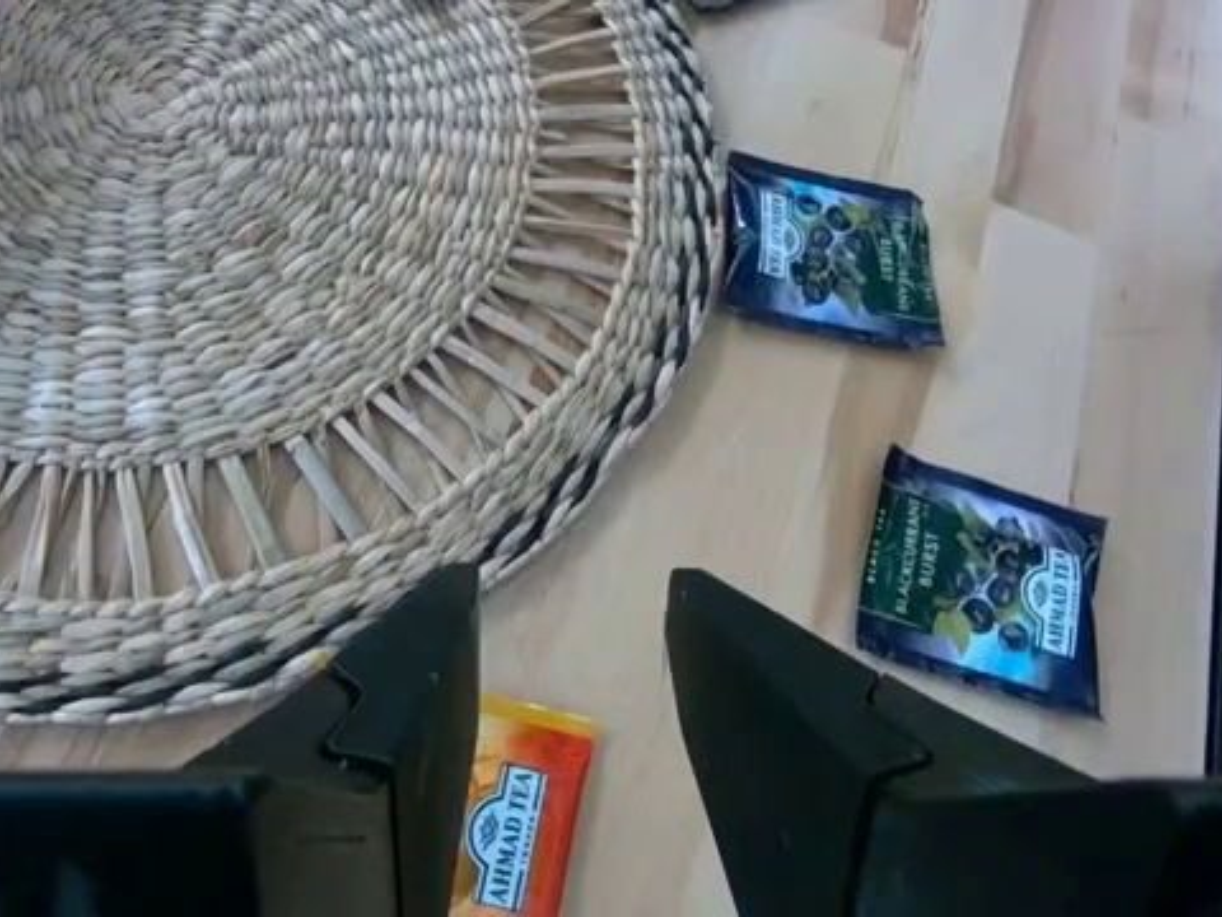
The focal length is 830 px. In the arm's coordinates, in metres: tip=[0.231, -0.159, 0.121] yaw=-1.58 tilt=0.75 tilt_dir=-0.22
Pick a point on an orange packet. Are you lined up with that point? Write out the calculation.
Orange packet: at (515, 796)
Spot straight below the gripper: (464, 707)
Offset right in the picture ≈ 0.014 m
Offset up in the picture ≈ -0.023 m
Picture right, in the arm's axes = (cos(yaw), sin(yaw)) = (cos(-1.58), sin(-1.58)) = (-0.009, -1.000)
Picture up, in the arm's axes = (-sin(yaw), cos(yaw)) = (1.000, -0.009)
Move = offset right * picture right + offset up * picture up = 0.014 * (-0.009, -1.000) + (-0.023) * (1.000, -0.009) = (-0.023, -0.014) m
Target = tip + move = (0.231, -0.159) + (-0.023, -0.014) = (0.208, -0.173) m
Length of the move = sqrt((-0.023)^2 + (-0.014)^2) = 0.027 m
Lined up (within 0.02 m)? 0.027 >= 0.02, so no
